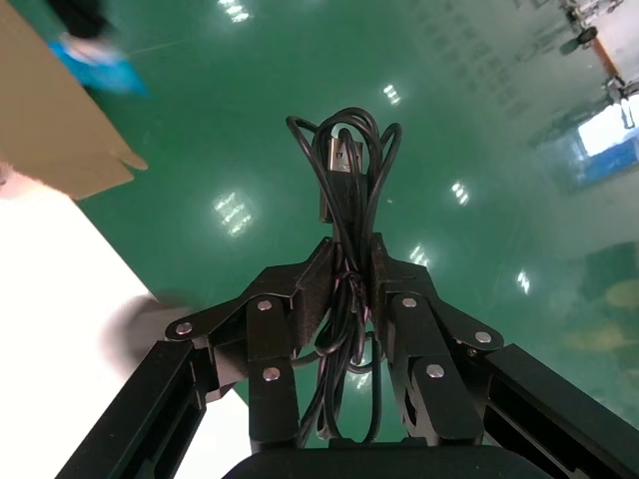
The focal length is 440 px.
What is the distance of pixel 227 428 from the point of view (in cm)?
47.4

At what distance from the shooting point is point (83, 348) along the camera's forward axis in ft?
1.32

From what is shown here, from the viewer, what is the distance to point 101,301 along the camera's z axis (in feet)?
1.41

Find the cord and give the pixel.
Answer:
(347, 159)

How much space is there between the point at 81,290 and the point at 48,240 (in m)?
0.06

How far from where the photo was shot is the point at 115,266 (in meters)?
0.45

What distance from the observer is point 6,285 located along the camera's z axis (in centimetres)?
37.8

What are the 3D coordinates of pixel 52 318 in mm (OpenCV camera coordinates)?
(-242, 72, 393)

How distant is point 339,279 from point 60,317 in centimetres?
35.2

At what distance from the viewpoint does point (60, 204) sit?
0.43m

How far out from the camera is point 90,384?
395mm

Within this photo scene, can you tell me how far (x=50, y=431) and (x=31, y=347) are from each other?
0.238 ft

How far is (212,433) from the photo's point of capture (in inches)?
18.24

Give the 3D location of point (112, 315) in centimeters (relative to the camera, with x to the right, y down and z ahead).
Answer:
(-20.6, 7.6, 43.3)
